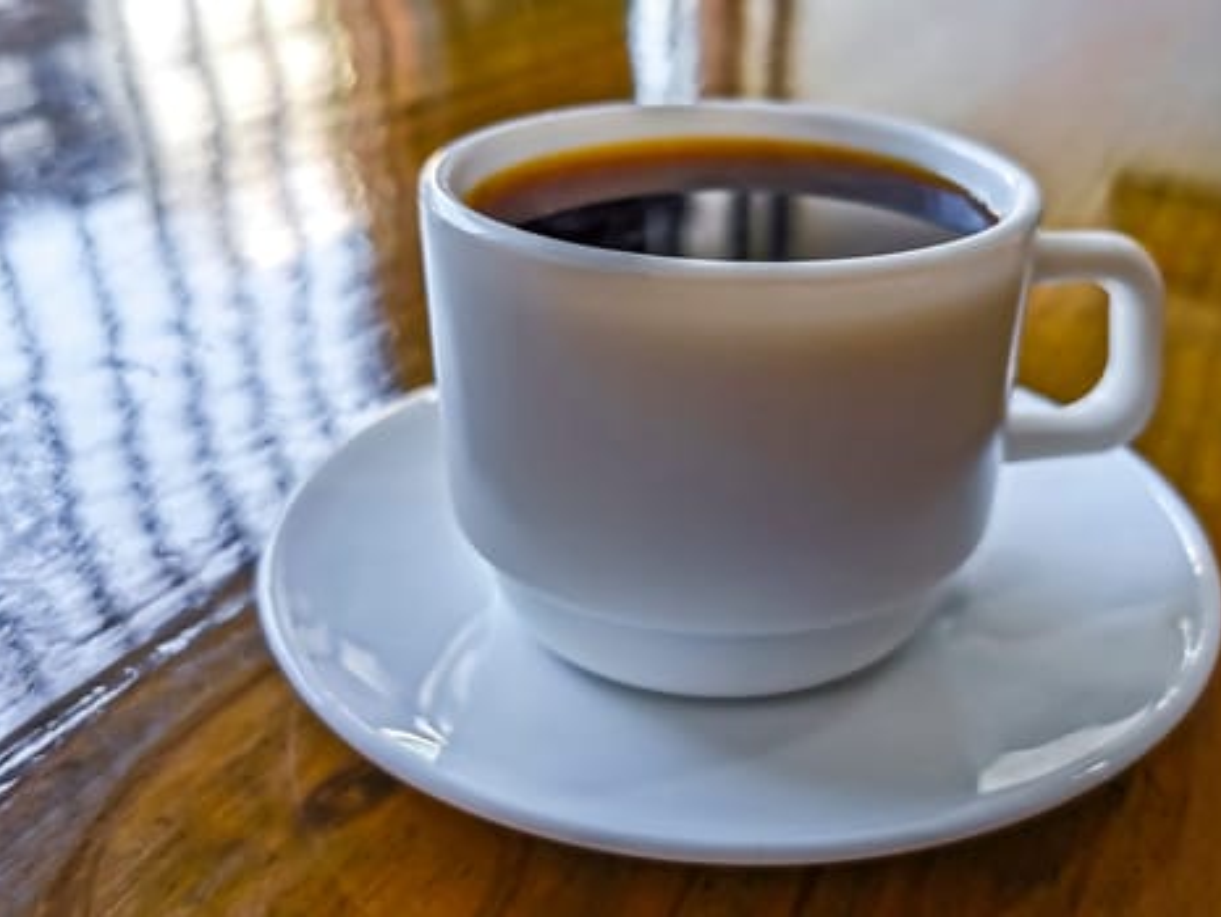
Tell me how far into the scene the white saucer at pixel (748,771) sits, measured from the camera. I'd say 26.2 centimeters.
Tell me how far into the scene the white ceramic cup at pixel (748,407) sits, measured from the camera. I'd say 25.7 centimeters.
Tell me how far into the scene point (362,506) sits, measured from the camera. I'd say 31.9 centimeters.
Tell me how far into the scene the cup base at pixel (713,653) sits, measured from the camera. I'd say 27.2 centimeters.
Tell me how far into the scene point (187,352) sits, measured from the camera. I'd say 37.8 centimeters.
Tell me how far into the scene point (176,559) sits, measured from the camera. I'd say 31.1 centimeters.
